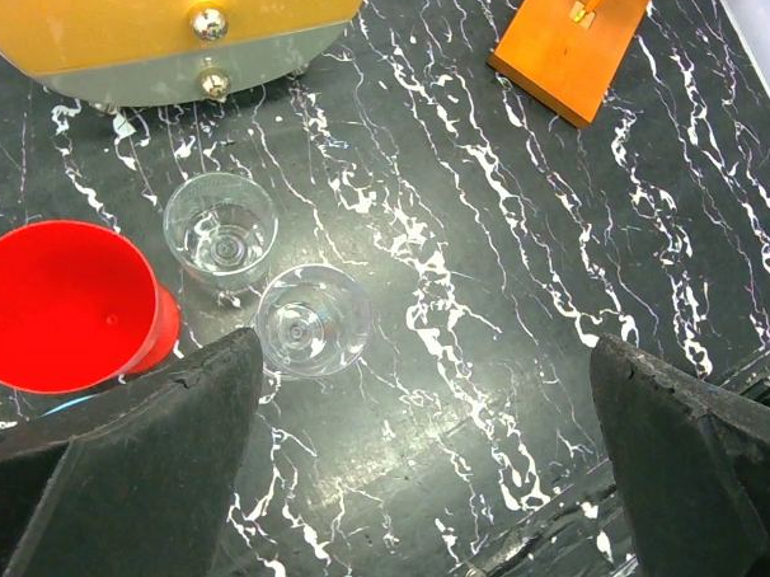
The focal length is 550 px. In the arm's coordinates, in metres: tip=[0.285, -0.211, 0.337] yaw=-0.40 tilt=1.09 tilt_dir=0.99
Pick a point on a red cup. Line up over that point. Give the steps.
Red cup: pixel (67, 309)
Spot straight below the gripper: (302, 366)
Error right in the picture ≈ -0.150 m
Error up in the picture ≈ 0.031 m
Picture right, in the arm's axes = (cos(yaw), sin(yaw)) = (cos(-0.40), sin(-0.40)) = (0.921, -0.389)
Picture up, in the arm's axes = (-sin(yaw), cos(yaw)) = (0.389, 0.921)
Move = error right × picture right + error up × picture up = -0.150 × (0.921, -0.389) + 0.031 × (0.389, 0.921) = (-0.126, 0.087) m
Target = tip + move = (0.285, -0.211) + (-0.126, 0.087) = (0.159, -0.124) m
Length of the move = √((-0.126)² + 0.087²) = 0.153 m
Lined up already (within 0.02 m)? 0.153 ≥ 0.02, so no
